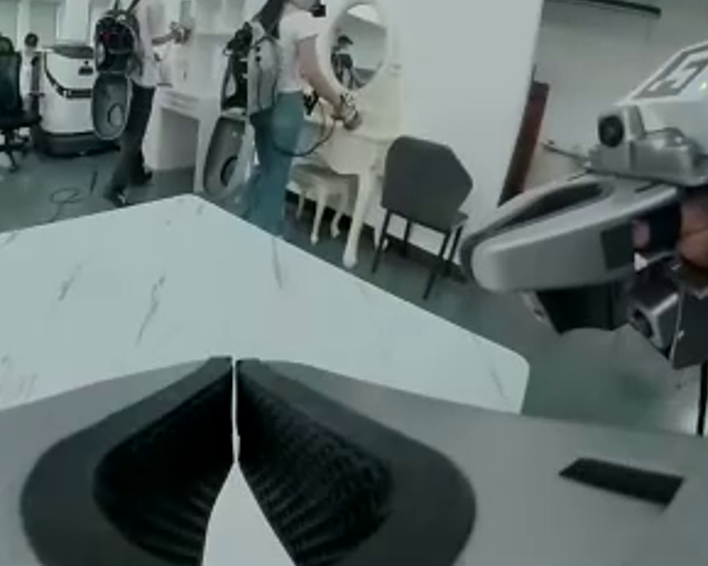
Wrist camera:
<question>What depth does the camera see the spot at pixel (x=552, y=77) at? Round it.</question>
<answer>Roughly 3.7 m</answer>
<question>Which sits in front relative to the camera, the spot at pixel (x=451, y=89) or the spot at pixel (x=140, y=300)?</question>
<answer>The spot at pixel (x=140, y=300)</answer>
<question>Calculate the distance from the spot at pixel (x=162, y=356) to the spot at pixel (x=451, y=89). Round it.</question>
<answer>Roughly 2.2 m</answer>
<question>From where this photo was taken, how far away is the spot at pixel (x=162, y=356)? Round it.</question>
<answer>Roughly 0.4 m</answer>
<question>How far does the camera sit from the spot at pixel (x=241, y=233)? Round it.</question>
<answer>Roughly 0.7 m</answer>
<question>what depth is the spot at pixel (x=447, y=241) at
Round it.</question>
<answer>Roughly 2.0 m</answer>
<question>Checking: how far is the spot at pixel (x=483, y=50) from my camera right now? Round it.</question>
<answer>Roughly 1.9 m</answer>
